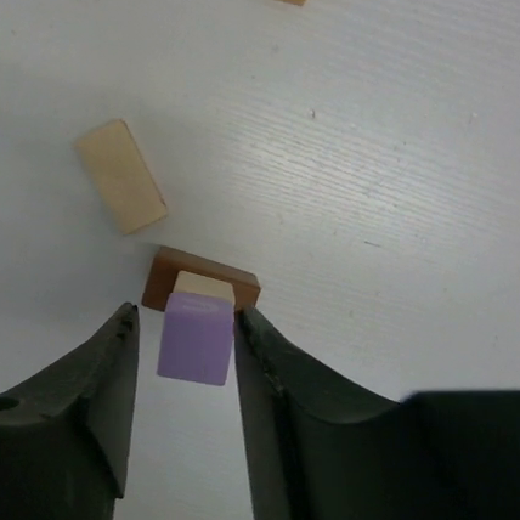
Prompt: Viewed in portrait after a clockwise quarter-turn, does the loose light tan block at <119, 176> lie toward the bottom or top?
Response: top

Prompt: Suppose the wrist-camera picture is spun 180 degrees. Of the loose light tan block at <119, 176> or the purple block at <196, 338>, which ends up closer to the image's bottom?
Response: the loose light tan block

